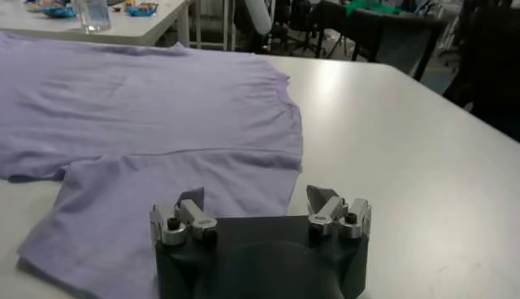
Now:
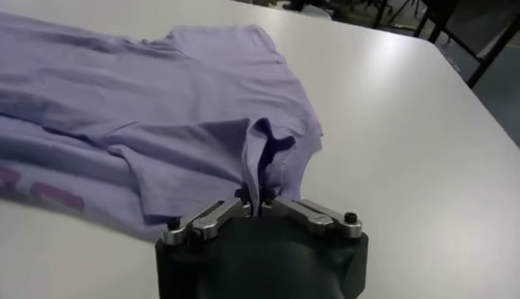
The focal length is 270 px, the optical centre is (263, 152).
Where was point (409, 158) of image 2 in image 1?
[457, 179]
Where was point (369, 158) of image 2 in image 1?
[426, 187]
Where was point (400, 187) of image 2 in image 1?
[469, 205]
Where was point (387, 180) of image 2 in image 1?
[455, 202]
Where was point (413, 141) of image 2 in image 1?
[449, 163]
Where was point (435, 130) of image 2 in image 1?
[458, 150]
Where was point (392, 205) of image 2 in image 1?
[475, 224]
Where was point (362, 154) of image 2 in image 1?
[419, 184]
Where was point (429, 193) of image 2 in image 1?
[495, 205]
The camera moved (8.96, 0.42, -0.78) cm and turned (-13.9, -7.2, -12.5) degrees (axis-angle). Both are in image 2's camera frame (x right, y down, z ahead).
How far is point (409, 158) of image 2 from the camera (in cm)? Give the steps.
Match in image 1: (457, 179)
Lens distortion: small
With the camera's turn undone = (457, 179) rotated by (13.9, 7.2, 12.5) degrees = (506, 162)
Disparity in x = 506 - 409 = 97 px
Pixels from centre = 506 - 263 = 243 px
Depth = (focal length * move right - pixels from centre * move ahead) / disparity = (270 * 8.96 - 243 * (-0.78)) / 97 = (2419.2 - (-189.54)) / 97 = 2608.74 / 97 = 26.9 cm
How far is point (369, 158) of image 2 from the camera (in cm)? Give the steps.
Match in image 1: (426, 187)
Lens distortion: small
With the camera's turn undone = (426, 187) rotated by (13.9, 7.2, 12.5) degrees = (467, 163)
Disparity in x = 467 - 369 = 98 px
Pixels from centre = 467 - 263 = 204 px
Depth = (focal length * move right - pixels from centre * move ahead) / disparity = (270 * 8.96 - 204 * (-0.78)) / 98 = (2419.2 - (-159.12)) / 98 = 2578.32 / 98 = 26.3 cm
